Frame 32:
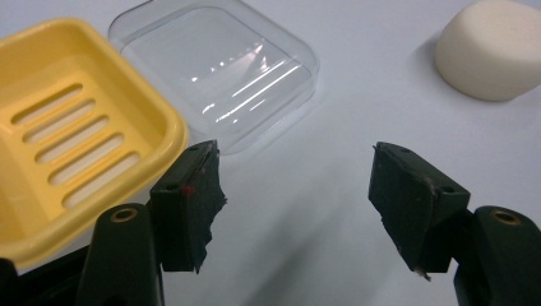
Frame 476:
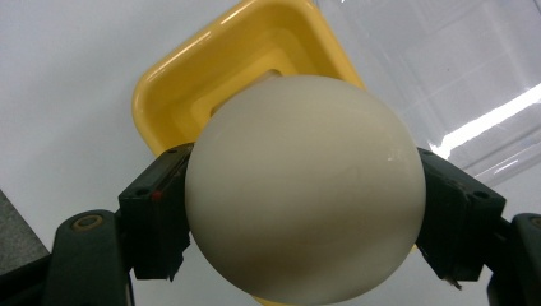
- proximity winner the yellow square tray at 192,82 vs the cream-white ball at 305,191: the cream-white ball
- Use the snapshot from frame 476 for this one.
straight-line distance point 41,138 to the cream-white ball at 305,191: 7.0 inches
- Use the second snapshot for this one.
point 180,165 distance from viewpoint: 3.3 inches
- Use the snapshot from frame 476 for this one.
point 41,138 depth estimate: 6.5 inches
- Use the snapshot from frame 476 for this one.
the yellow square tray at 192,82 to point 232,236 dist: 3.4 inches
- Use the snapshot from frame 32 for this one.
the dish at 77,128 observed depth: 6.2 inches
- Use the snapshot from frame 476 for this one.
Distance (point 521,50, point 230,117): 6.1 inches
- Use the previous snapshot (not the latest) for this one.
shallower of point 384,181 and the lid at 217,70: point 384,181
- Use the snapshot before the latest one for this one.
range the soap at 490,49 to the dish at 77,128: 9.6 inches
